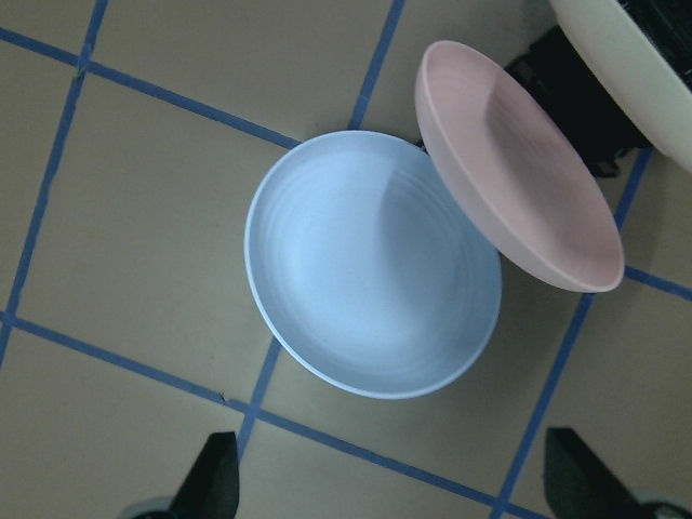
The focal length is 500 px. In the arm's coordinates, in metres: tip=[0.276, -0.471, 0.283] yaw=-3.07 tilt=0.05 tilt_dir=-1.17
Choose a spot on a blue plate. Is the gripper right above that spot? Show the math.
Blue plate: at (373, 265)
Going straight down, the gripper lands at: (372, 313)
Error right in the picture ≈ 0.002 m
Error up in the picture ≈ 0.038 m
Picture right, in the arm's axes = (cos(yaw), sin(yaw)) = (cos(-3.07), sin(-3.07)) = (-0.997, -0.072)
Picture up, in the arm's axes = (-sin(yaw), cos(yaw)) = (0.072, -0.997)
Move = error right × picture right + error up × picture up = 0.002 × (-0.997, -0.072) + 0.038 × (0.072, -0.997) = (0.001, -0.038) m
New position = tip + move = (0.276, -0.471) + (0.001, -0.038) = (0.277, -0.509) m
Length of the move = √(0.001² + (-0.038)²) = 0.038 m
Lined up (within 0.02 m)? 0.038 ≥ 0.02, so no
